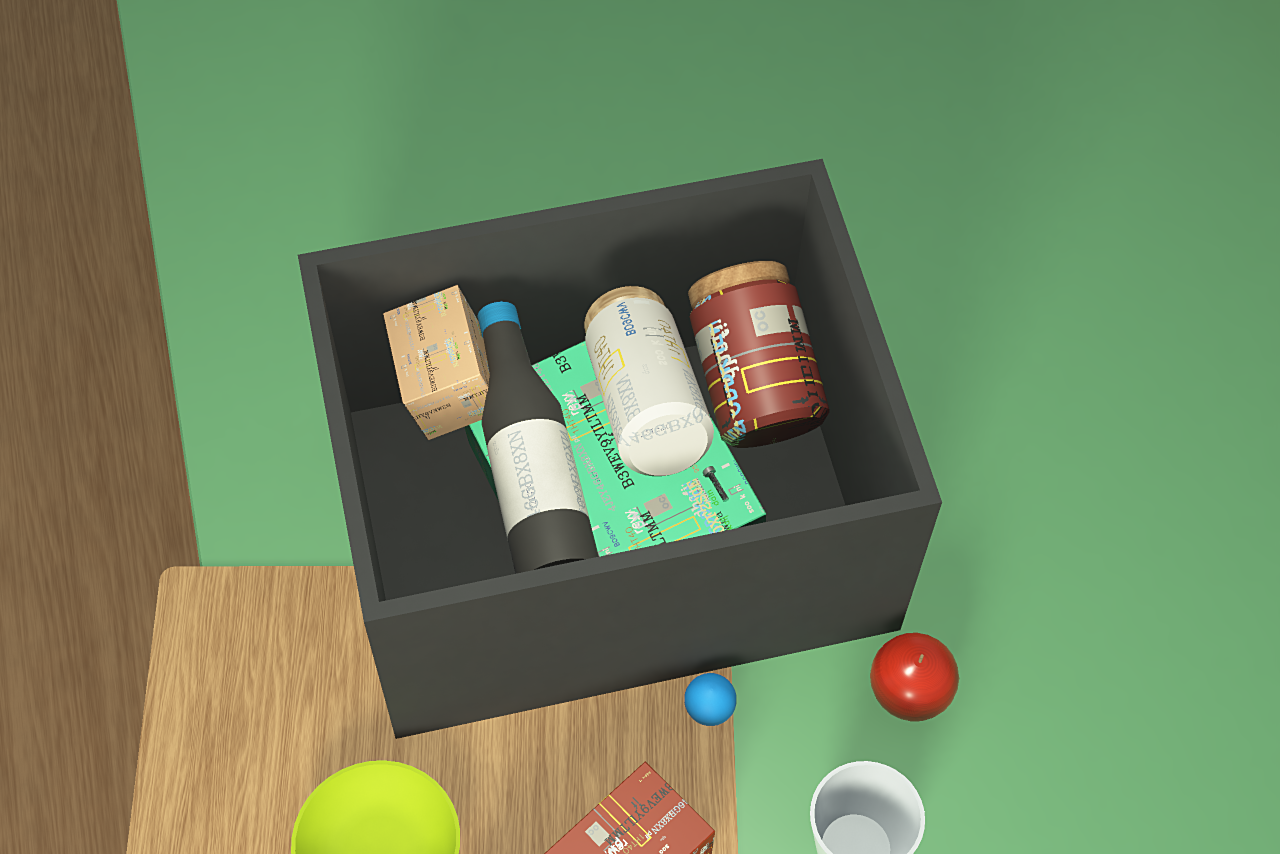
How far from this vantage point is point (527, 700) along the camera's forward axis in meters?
1.47

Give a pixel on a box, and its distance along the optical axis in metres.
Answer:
(439, 361), 1.438 metres

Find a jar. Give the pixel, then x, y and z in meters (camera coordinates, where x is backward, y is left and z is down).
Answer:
(756, 355), at (-1.422, -0.085, -0.052)

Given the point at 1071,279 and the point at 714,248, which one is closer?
the point at 714,248

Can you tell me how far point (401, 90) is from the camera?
1786mm

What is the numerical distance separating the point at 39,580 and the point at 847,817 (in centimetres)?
116.8

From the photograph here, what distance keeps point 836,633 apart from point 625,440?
26.4 cm

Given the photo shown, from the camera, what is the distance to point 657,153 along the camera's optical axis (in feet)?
5.76

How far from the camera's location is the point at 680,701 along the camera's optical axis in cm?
149.7

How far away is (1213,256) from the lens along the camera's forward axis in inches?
67.25

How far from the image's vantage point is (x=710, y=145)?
1.76 meters

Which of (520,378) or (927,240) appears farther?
(927,240)

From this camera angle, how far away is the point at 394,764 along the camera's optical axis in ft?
4.73

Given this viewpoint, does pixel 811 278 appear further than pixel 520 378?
Yes

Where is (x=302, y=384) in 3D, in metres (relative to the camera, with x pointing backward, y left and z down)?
(-1.632, 0.282, -0.036)

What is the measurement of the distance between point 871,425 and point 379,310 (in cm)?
38.5

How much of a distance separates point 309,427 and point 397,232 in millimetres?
206

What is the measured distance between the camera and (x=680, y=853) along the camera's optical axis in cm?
136.9

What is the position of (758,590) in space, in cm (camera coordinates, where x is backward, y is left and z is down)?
(-139.4, -8.5, 11.7)
